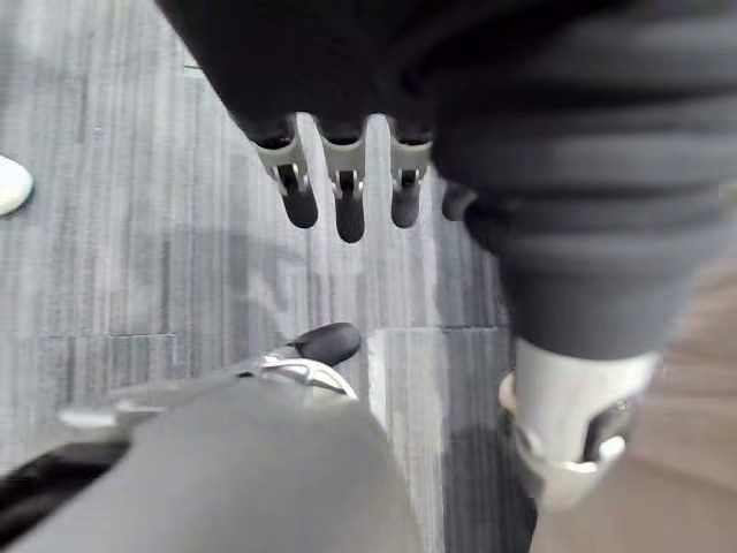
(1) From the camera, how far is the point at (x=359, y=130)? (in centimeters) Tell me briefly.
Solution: Close to 12.7 centimetres.
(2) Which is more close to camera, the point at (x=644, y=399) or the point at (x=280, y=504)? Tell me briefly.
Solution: The point at (x=280, y=504) is closest.
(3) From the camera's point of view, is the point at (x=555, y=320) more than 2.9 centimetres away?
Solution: yes
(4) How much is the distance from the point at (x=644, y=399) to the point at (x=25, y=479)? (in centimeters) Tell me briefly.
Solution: Approximately 39.6 centimetres.
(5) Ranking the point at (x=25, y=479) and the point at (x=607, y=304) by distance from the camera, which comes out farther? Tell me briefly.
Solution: Farther: the point at (x=25, y=479)
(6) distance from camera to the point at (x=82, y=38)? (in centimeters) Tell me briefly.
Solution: The camera is 60.8 centimetres from the point at (x=82, y=38).
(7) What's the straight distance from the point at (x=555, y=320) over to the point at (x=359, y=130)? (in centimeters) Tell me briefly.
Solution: That's roughly 9.7 centimetres.
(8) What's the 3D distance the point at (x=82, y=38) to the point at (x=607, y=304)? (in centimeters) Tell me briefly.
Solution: Roughly 90.0 centimetres.
